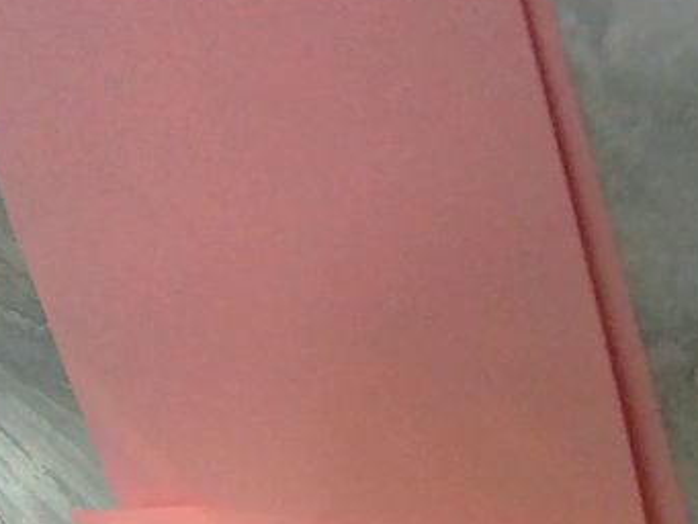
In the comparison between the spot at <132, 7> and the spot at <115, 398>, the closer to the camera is the spot at <132, 7>.
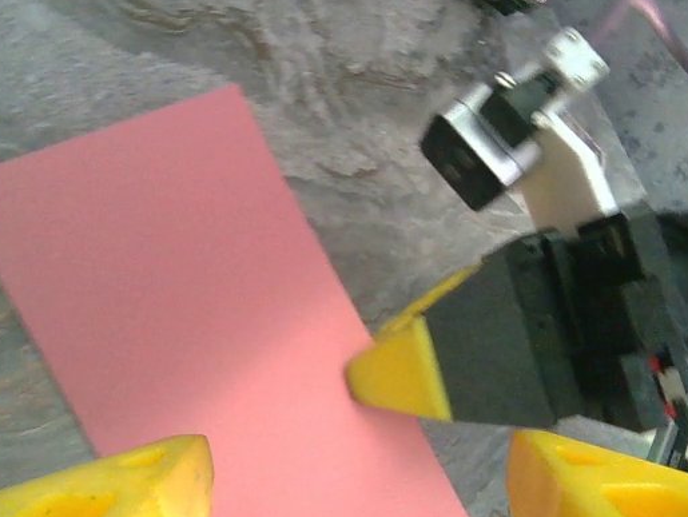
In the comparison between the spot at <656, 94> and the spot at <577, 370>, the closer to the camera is the spot at <577, 370>.
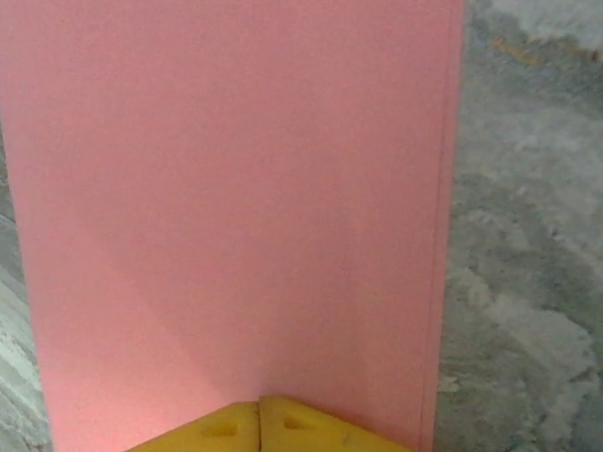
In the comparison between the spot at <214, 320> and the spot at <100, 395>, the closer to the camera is the spot at <214, 320>.
